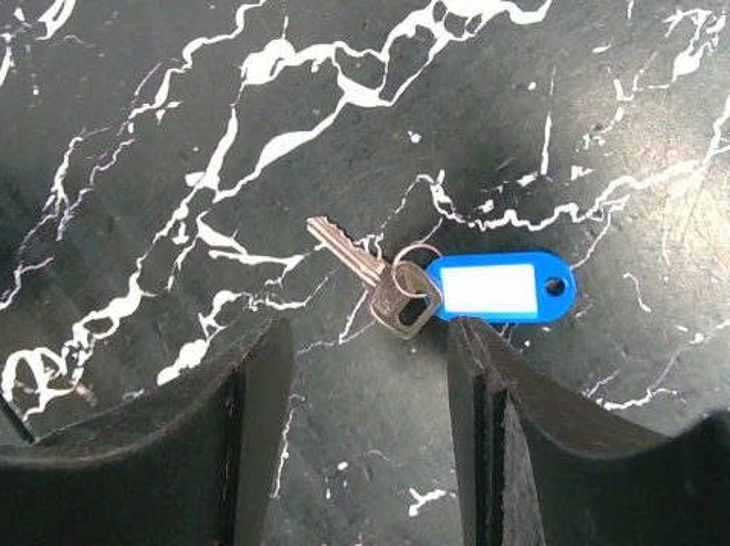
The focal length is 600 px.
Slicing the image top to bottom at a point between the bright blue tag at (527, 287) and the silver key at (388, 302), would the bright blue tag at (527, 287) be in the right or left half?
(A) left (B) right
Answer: (B) right
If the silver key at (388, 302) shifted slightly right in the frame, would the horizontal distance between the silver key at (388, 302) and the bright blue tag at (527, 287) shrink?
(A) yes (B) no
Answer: (A) yes
